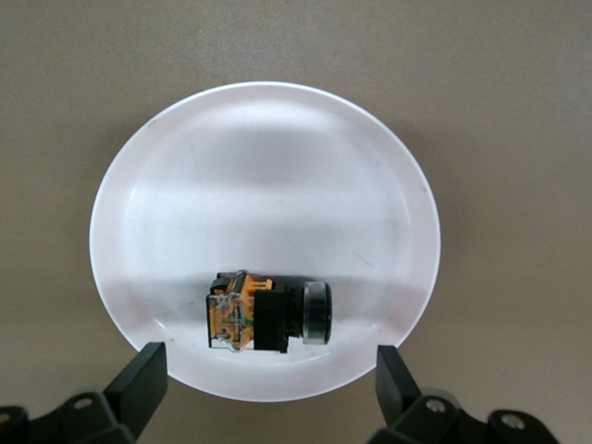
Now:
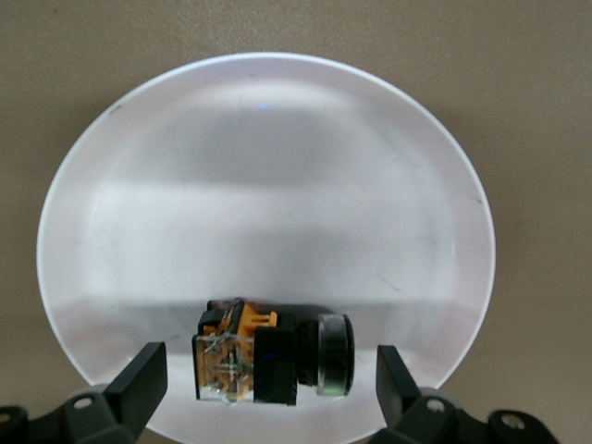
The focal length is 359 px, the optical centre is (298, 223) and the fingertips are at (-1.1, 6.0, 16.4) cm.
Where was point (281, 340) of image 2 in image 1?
[275, 300]
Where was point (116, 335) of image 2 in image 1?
[145, 300]
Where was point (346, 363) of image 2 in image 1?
[325, 318]
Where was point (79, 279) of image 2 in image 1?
[118, 254]
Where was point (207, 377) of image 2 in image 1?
[217, 329]
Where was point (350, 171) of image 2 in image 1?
[327, 169]
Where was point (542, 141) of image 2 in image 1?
[477, 144]
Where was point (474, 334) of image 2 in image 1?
[426, 298]
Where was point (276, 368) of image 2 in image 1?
[270, 322]
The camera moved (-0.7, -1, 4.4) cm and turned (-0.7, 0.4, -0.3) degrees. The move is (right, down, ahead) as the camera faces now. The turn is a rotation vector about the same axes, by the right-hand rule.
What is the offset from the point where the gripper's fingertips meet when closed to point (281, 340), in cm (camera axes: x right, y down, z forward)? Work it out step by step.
In image 1: (275, 300)
Lens distortion: small
With the camera's turn undone = (275, 300) rotated by (0.7, -0.4, 0.3) degrees = (272, 295)
Parallax in y = 295 - 340 = -45 px
Pixels from centre = 295 - 223 = 72 px
Depth = (focal length × move down - pixels from centre × move ahead) / parallax = (359 × (-1) - 72 × 4.4) / (-45) = (-359 - 316.8) / (-45) = -675.8 / (-45) = 15.0 cm
Right of the camera = (x - centre x) × depth / focal length = (281 - 298) × 15.0 / 359 = -0.7 cm
Down from the camera = (y - centre y) × depth / focal length = (340 - 223) × 15.0 / 359 = 4.9 cm
Offset = (right, down, depth) - fingertips = (-0.7, 4.9, 15.0) - (-1.1, 6.0, 16.4) = (0.4, -1.1, -1.4) cm
Between the fingers? maybe
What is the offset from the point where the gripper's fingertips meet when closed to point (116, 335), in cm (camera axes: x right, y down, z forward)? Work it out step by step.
In image 1: (145, 300)
Lens distortion: small
With the camera's turn undone = (145, 300) rotated by (0.7, -0.4, 0.3) degrees = (142, 295)
Parallax in y = 295 - 335 = -40 px
Pixels from centre = 295 - 223 = 72 px
Depth = (focal length × move down - pixels from centre × move ahead) / parallax = (359 × (-1) - 72 × 4.4) / (-40) = (-359 - 316.8) / (-40) = -675.8 / (-40) = 16.9 cm
Right of the camera = (x - centre x) × depth / focal length = (116 - 298) × 16.9 / 359 = -8.6 cm
Down from the camera = (y - centre y) × depth / focal length = (335 - 223) × 16.9 / 359 = 5.3 cm
Offset = (right, down, depth) - fingertips = (-8.6, 5.3, 16.9) - (-1.1, 6.0, 16.4) = (-7.5, -0.7, 0.5) cm
Between the fingers? no
